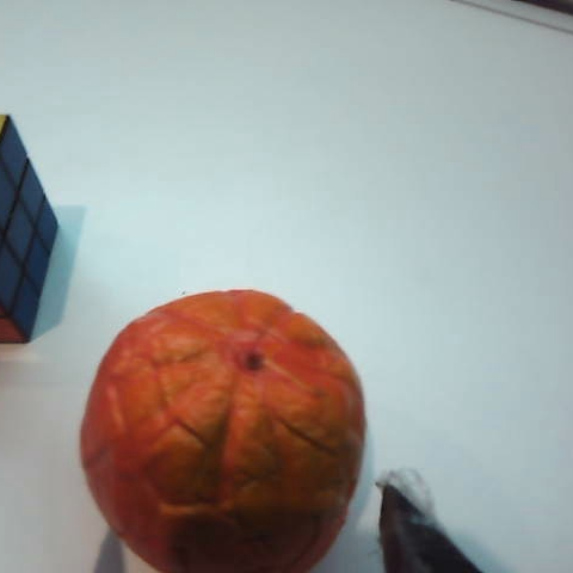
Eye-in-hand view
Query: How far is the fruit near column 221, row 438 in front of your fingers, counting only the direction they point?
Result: 13 mm
